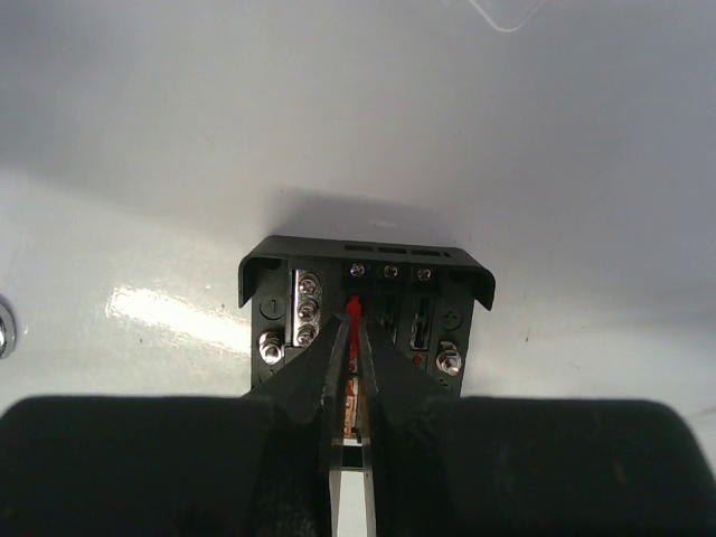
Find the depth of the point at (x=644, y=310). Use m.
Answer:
0.19 m
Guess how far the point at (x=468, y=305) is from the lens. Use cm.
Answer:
16 cm
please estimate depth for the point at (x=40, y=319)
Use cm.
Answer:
18 cm
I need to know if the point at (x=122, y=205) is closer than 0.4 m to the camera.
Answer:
yep
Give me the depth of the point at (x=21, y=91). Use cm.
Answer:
16 cm
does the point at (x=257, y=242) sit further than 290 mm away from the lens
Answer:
nope
